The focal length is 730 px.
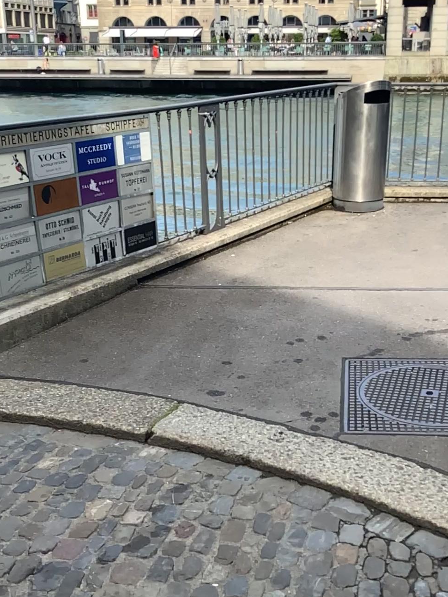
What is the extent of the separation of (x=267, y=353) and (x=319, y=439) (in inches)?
36.4

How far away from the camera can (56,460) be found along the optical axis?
10.2 ft

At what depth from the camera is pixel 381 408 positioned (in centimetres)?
329

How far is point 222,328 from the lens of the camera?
426 cm

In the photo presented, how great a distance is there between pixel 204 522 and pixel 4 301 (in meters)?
2.26

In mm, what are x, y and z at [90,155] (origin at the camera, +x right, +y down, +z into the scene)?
(-853, -915, 4793)

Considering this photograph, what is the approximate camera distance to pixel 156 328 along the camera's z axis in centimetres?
430

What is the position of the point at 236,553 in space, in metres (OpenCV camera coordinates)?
(0.04, 0.85, 2.42)

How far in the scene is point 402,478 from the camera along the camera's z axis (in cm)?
275

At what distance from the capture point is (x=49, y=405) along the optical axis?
355 cm

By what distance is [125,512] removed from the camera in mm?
2696

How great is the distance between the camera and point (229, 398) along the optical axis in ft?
11.4

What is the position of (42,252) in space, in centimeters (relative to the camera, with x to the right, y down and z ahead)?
(-112, -28, 460)

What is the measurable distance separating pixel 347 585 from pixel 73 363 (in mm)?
2132

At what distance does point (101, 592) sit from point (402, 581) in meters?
0.93

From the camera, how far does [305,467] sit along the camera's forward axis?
2897mm
